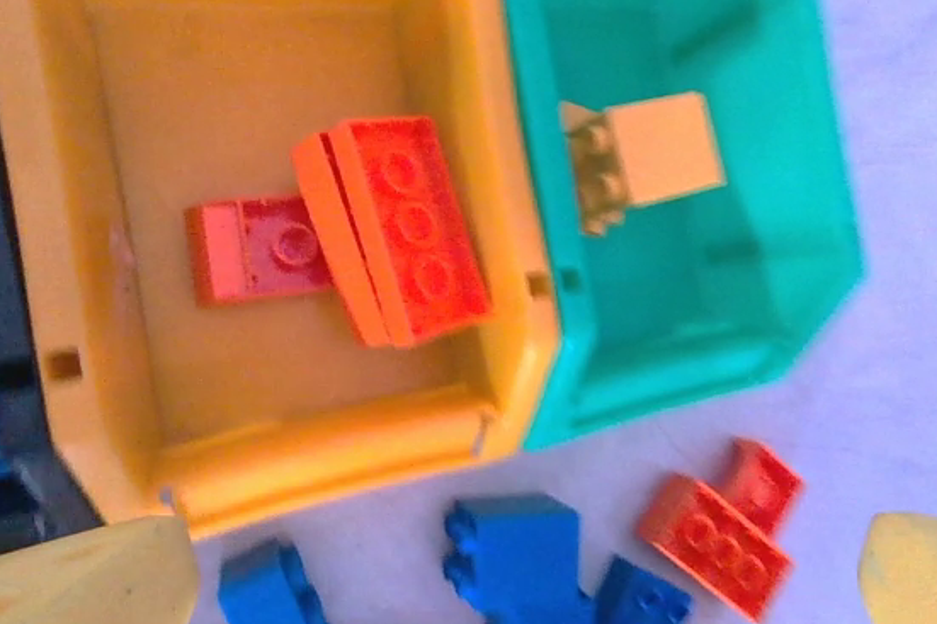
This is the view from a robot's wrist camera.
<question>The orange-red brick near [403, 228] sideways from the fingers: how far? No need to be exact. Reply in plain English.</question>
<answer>Compared with the fingertips, the orange-red brick near [403, 228] sits off to the side by 3 centimeters left.</answer>
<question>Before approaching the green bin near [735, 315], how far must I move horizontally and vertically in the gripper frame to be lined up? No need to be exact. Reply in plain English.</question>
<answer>Aligning the claw with the green bin near [735, 315] in the gripper's own frame takes 9 centimeters right and 6 centimeters down.</answer>
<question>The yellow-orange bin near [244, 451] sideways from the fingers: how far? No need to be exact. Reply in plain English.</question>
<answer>Compared with the fingertips, the yellow-orange bin near [244, 451] sits off to the side by 8 centimeters left.</answer>
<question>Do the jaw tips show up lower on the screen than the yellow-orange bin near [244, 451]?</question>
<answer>Yes.</answer>
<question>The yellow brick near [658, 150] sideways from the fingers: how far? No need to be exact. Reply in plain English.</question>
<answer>Compared with the fingertips, the yellow brick near [658, 150] sits off to the side by 4 centimeters right.</answer>
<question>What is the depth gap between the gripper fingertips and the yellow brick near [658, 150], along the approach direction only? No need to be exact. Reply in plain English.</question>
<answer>The gripper's remaining advance to be level with the yellow brick near [658, 150] is 15 centimeters.</answer>
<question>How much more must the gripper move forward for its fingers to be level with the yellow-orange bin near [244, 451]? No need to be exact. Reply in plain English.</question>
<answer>Looking down the gripper's axis, the fingertips are behind the yellow-orange bin near [244, 451] by 9 centimeters.</answer>
